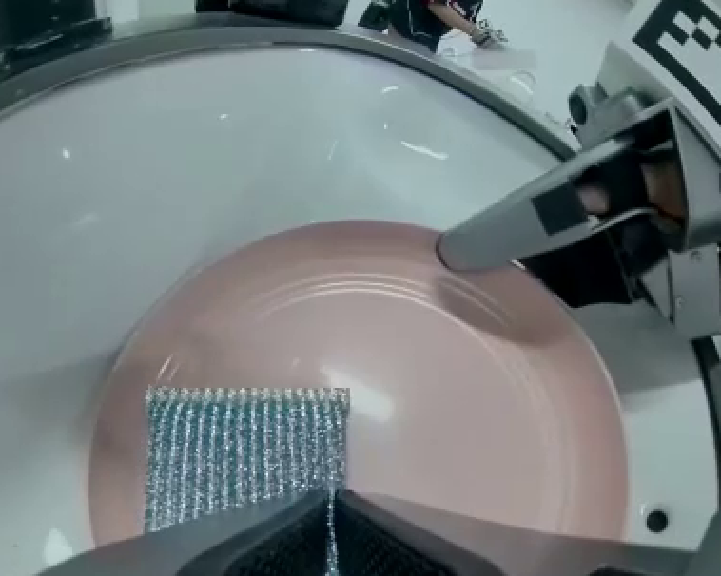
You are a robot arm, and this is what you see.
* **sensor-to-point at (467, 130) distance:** 22 cm
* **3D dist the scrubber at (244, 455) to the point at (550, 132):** 30 cm
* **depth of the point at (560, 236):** 12 cm
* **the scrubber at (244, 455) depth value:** 11 cm
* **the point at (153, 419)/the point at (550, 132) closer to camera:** The point at (153, 419)
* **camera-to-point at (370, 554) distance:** 7 cm
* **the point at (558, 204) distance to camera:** 12 cm
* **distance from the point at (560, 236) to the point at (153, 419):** 20 cm
